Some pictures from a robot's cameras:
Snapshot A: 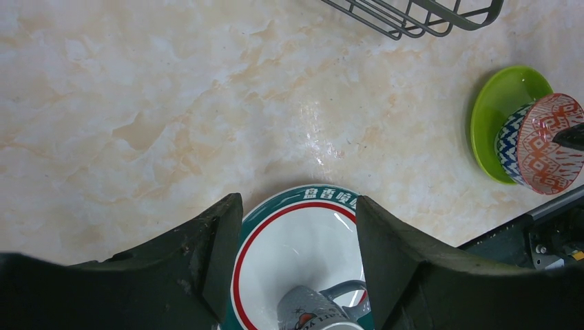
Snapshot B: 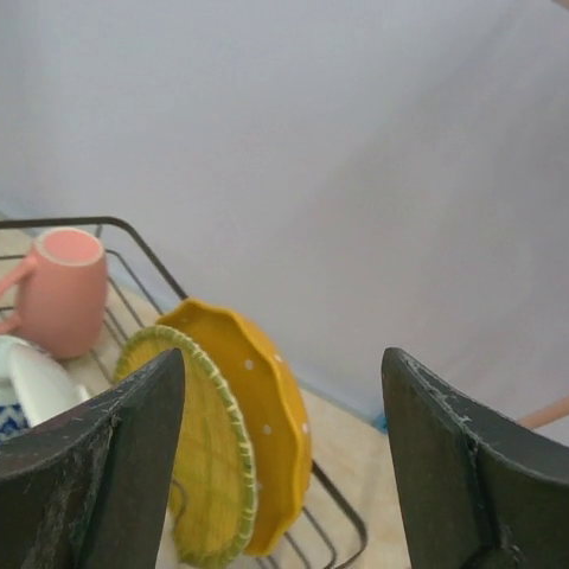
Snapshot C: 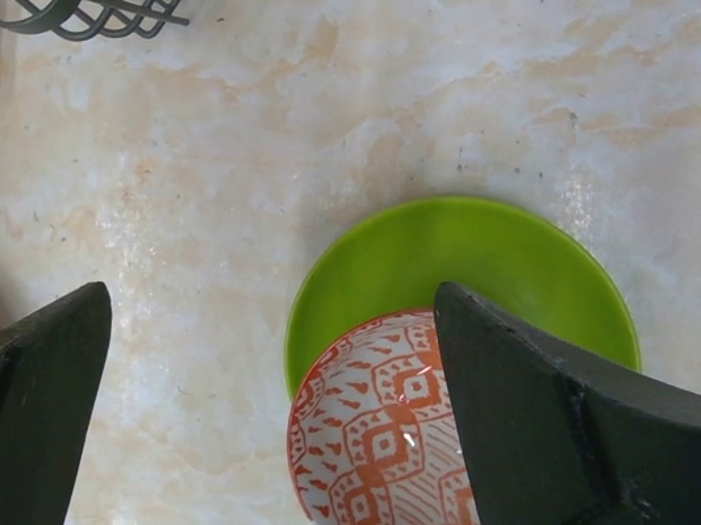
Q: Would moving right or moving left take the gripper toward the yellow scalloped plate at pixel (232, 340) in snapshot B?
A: left
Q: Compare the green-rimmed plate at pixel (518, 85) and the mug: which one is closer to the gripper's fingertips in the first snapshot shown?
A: mug
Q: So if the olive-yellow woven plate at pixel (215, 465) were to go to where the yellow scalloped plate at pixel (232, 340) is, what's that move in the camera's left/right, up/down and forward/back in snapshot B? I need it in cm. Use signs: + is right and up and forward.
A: [1, 9, 1]
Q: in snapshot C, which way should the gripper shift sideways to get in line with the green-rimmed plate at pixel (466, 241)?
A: right
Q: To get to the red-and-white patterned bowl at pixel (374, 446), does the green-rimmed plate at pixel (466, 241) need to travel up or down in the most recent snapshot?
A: down
